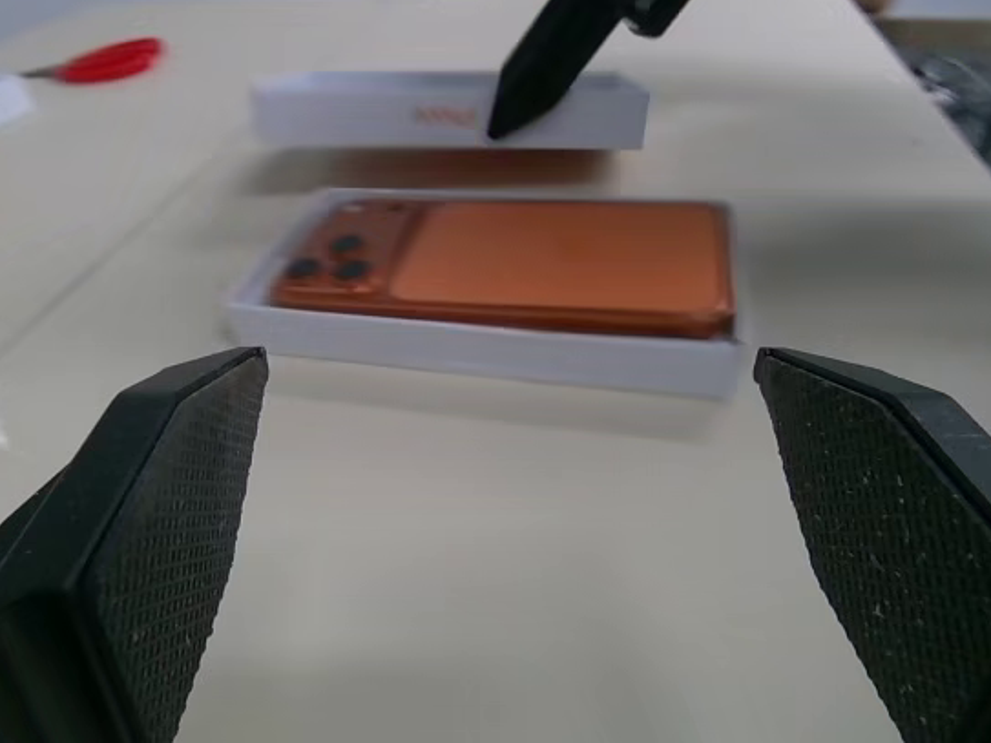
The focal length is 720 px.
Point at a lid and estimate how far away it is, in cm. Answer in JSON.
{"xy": [446, 108], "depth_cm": 32.1}
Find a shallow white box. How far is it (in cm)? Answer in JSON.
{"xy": [482, 351], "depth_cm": 22.9}
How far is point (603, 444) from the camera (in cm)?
20.5
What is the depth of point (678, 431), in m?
0.205
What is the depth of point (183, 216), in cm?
34.9
